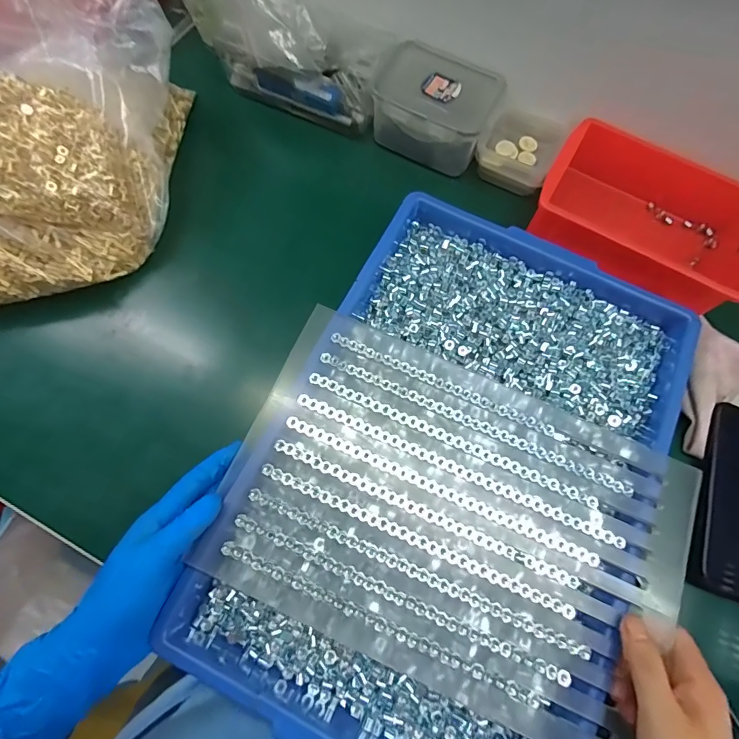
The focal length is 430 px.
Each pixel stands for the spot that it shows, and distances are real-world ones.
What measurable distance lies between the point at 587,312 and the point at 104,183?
0.45m

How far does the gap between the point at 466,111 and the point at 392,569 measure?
1.419 ft

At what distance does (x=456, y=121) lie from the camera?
42.4 cm

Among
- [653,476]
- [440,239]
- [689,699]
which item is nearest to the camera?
[689,699]

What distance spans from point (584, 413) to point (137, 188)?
45.0 cm

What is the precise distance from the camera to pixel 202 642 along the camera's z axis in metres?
0.31

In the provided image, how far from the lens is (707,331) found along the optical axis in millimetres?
397

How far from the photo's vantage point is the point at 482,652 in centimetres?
30.7

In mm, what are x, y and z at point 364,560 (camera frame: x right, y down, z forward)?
(-4, 146, 327)

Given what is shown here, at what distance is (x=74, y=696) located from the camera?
0.26 metres

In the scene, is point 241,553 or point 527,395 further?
point 527,395

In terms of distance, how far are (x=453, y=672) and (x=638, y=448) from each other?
22.6 centimetres

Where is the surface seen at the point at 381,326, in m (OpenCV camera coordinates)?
(0.011, -0.039, 0.390)

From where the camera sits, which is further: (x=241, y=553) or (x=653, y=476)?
(x=653, y=476)

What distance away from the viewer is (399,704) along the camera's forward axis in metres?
0.30

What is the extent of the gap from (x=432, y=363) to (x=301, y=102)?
335 mm

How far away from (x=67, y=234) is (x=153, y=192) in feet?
0.28

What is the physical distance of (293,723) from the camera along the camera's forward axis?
0.27 m

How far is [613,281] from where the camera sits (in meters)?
0.40

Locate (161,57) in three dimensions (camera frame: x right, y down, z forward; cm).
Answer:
(-20.1, -30.2, 41.3)

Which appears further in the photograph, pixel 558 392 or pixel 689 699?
pixel 558 392

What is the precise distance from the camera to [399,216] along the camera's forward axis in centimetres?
40.2

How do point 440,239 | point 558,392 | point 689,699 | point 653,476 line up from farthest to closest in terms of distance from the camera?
point 440,239, point 558,392, point 653,476, point 689,699
